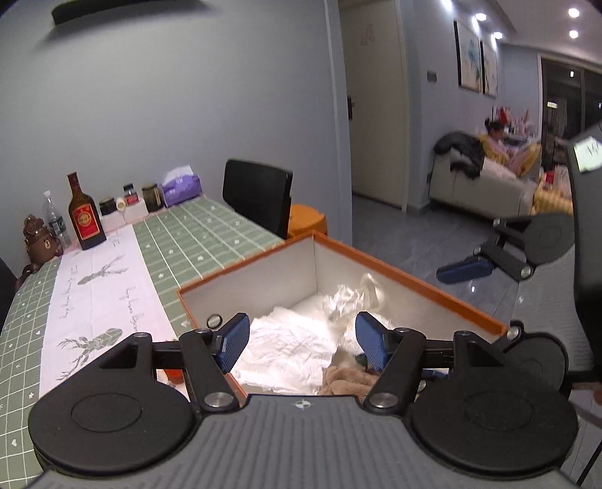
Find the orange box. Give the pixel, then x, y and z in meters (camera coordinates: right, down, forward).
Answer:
(401,303), at (0.114, 0.061, 0.308)

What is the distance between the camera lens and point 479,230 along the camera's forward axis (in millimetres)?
2041

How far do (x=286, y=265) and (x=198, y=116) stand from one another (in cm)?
84.7

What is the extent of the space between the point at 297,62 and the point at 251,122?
38.1cm

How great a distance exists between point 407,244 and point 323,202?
2.711 feet

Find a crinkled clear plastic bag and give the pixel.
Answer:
[354, 299]

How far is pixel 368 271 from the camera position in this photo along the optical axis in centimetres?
33.9

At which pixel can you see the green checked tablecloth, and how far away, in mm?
(211,233), 684 mm

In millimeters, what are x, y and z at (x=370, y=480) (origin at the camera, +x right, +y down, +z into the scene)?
(12, 40, 35)

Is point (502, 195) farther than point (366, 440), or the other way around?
point (502, 195)

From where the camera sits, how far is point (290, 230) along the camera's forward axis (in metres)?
1.038

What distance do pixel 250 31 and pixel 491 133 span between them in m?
2.664

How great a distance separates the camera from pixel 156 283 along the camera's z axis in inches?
20.13

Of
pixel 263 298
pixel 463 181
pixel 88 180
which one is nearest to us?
pixel 263 298

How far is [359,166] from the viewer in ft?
8.861

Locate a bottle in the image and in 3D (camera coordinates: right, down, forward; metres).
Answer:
(85,216), at (-0.655, -0.104, 0.661)

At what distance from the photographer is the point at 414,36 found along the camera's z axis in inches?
63.50

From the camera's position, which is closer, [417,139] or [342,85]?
[342,85]

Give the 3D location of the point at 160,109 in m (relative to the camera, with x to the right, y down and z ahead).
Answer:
(-0.516, -0.512, 0.831)

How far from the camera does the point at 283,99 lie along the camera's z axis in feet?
3.689

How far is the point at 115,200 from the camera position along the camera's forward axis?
807mm
